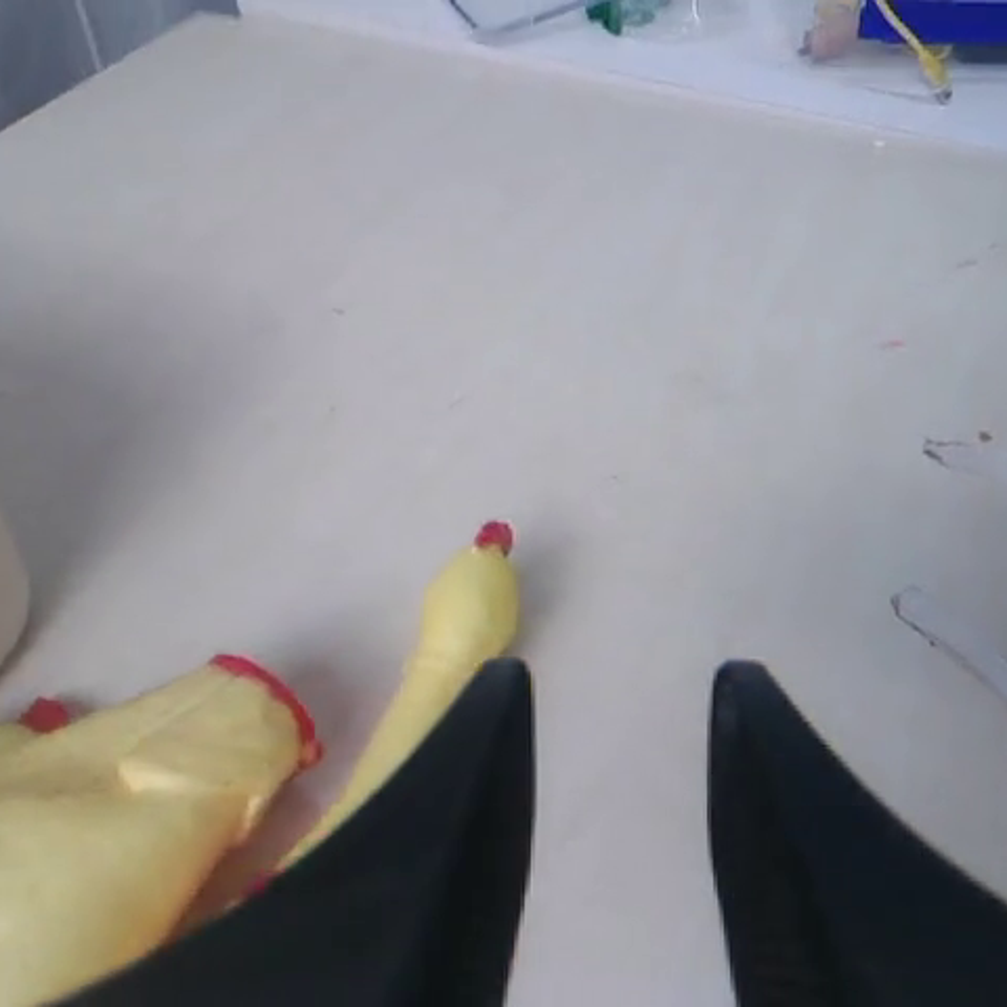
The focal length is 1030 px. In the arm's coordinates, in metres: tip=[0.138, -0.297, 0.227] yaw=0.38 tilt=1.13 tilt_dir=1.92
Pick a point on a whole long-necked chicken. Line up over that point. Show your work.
Whole long-necked chicken: at (462, 619)
Spot straight below the gripper: below the image
Gap right in the image ≈ -0.043 m
Gap up in the image ≈ 0.160 m
Image right, in the arm's axes = (cos(yaw), sin(yaw)) = (cos(0.38), sin(0.38)) = (0.929, 0.371)
Image up, in the arm's axes = (-sin(yaw), cos(yaw)) = (-0.371, 0.929)
Move = gap right × image right + gap up × image up = -0.043 × (0.929, 0.371) + 0.160 × (-0.371, 0.929) = (-0.099, 0.133) m
Goal = tip + move = (0.138, -0.297) + (-0.099, 0.133) = (0.039, -0.164) m
Length of the move = √((-0.099)² + 0.133²) = 0.166 m
Lined up before moving (within 0.02 m)? 0.166 ≥ 0.02, so no
